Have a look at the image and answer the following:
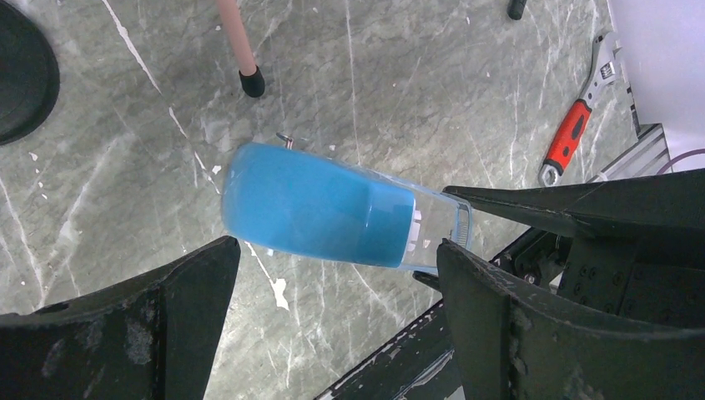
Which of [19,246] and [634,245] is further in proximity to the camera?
[19,246]

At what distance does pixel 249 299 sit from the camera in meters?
0.34

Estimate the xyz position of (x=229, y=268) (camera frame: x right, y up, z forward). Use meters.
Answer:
(-0.047, -0.026, 0.137)

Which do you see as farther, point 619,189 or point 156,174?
point 156,174

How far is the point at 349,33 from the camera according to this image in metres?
0.36

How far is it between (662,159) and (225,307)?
2.466 feet

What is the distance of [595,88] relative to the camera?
50.9cm

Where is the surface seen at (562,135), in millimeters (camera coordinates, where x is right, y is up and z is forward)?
(285, 87, 485)

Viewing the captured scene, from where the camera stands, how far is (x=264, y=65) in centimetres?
32.8

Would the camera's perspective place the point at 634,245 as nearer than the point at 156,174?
Yes

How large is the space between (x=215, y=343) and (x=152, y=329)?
45 mm

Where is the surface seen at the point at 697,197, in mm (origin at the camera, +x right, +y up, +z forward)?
(116, 1, 120)

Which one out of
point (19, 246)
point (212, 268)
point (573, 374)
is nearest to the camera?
point (573, 374)

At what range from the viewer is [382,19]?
0.37m

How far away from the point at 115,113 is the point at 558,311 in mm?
325

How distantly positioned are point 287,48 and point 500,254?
0.36 metres

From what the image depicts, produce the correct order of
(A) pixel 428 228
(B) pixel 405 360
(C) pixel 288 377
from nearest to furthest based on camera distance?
(A) pixel 428 228
(C) pixel 288 377
(B) pixel 405 360

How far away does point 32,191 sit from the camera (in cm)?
26.6

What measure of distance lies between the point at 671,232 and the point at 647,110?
62.2 centimetres

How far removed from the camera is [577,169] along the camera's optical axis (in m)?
0.52

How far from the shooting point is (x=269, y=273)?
34.6cm

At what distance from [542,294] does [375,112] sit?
1.024 feet

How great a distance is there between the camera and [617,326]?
6.3 cm
